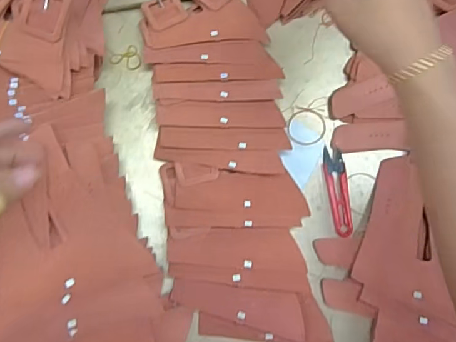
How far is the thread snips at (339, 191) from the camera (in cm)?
49.3
